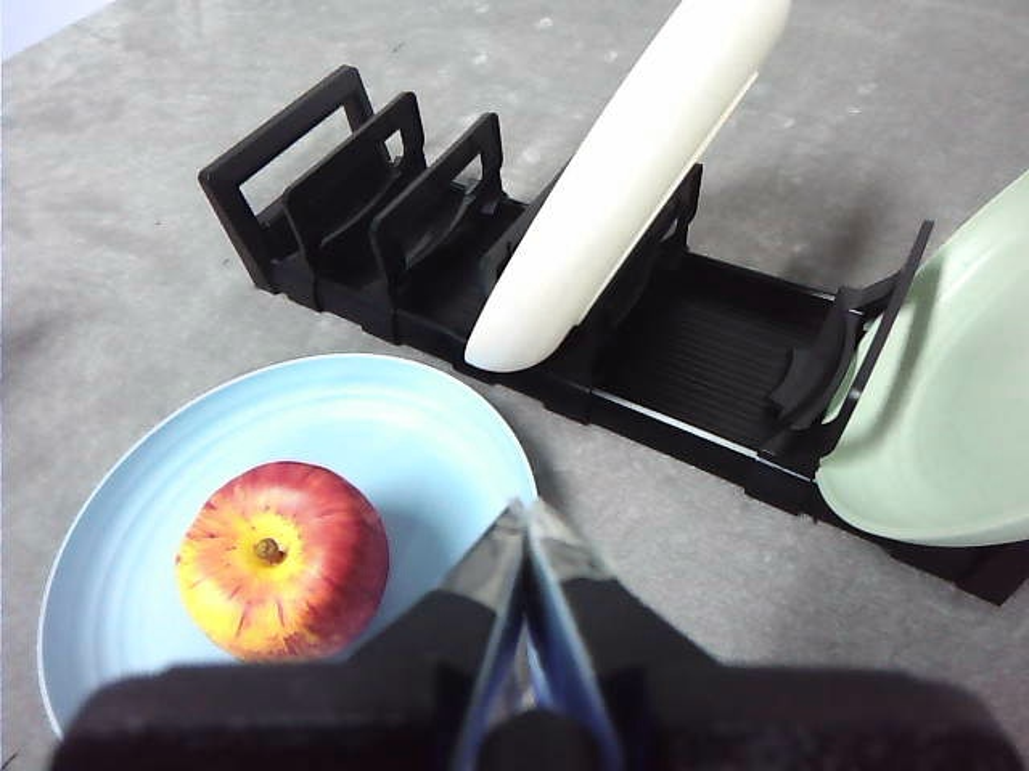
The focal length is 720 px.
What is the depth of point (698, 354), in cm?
35.8
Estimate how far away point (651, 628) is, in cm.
8.7
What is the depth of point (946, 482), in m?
0.258
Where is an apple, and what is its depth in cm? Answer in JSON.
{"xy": [283, 553], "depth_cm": 25.2}
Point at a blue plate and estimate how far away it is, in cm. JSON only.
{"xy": [430, 453], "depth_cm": 33.9}
